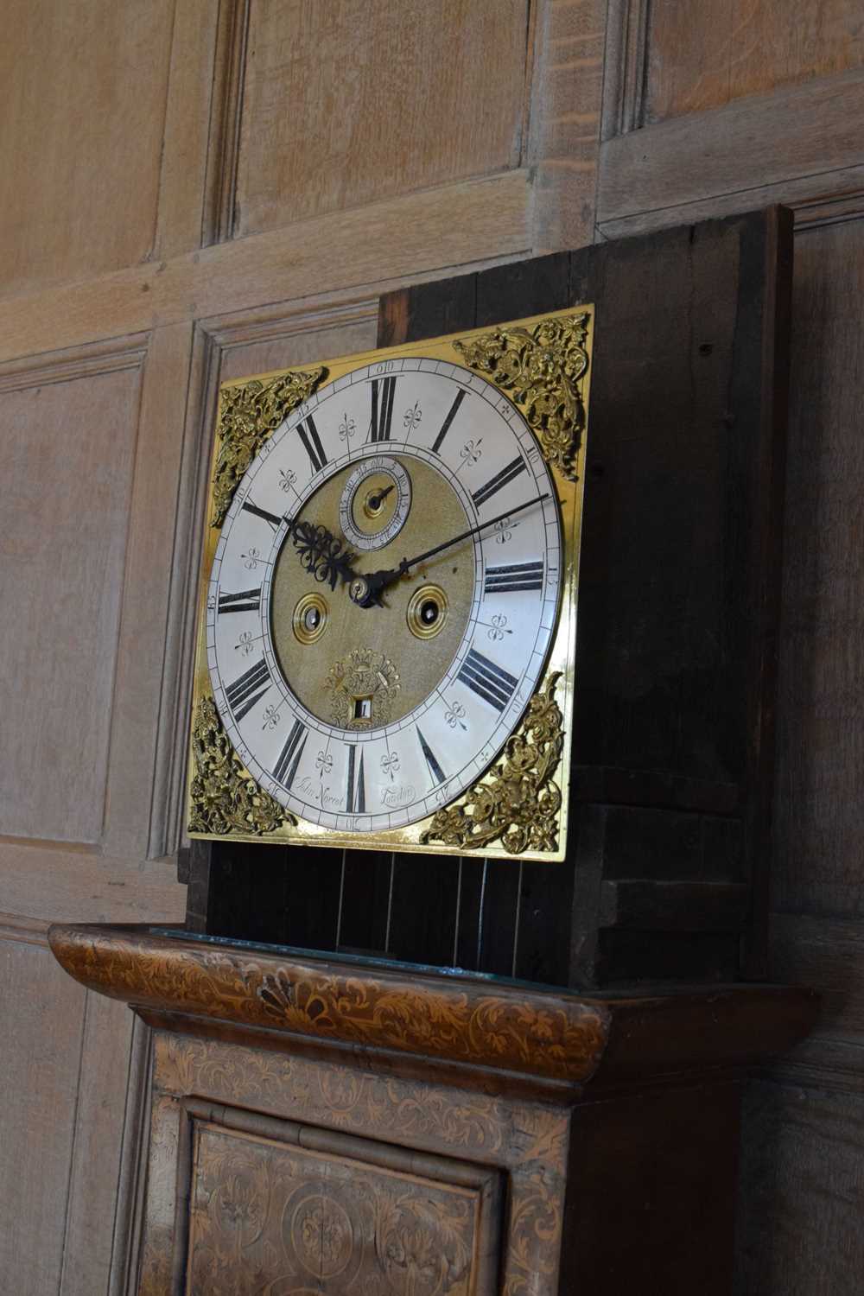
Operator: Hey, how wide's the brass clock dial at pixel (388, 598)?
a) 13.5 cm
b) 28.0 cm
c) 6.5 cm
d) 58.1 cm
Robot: b
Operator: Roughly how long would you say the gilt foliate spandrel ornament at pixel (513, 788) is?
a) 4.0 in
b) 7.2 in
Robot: a
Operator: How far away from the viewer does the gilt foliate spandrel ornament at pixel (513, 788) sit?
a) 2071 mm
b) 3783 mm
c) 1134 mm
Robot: c
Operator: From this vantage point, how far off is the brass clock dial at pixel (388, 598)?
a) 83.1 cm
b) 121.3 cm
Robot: b
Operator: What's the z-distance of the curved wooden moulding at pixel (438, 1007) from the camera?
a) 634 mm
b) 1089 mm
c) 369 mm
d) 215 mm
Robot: b
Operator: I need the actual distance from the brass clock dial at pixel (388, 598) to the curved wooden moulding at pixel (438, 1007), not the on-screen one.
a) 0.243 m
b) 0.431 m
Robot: a
